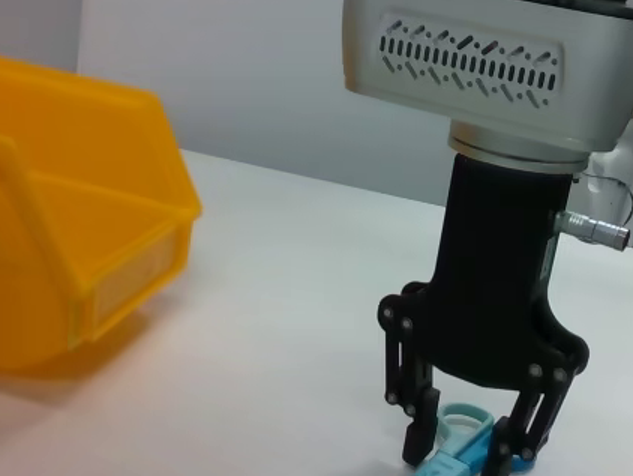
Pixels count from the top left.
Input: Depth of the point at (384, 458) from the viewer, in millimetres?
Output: 429 millimetres.
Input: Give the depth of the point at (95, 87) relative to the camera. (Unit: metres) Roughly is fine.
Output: 0.52 metres.
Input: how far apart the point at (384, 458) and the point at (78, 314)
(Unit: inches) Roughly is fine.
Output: 6 inches.
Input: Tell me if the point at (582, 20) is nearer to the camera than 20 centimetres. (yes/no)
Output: No.
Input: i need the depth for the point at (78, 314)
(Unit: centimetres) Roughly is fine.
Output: 42 centimetres.
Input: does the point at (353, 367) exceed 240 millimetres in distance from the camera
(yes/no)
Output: Yes.
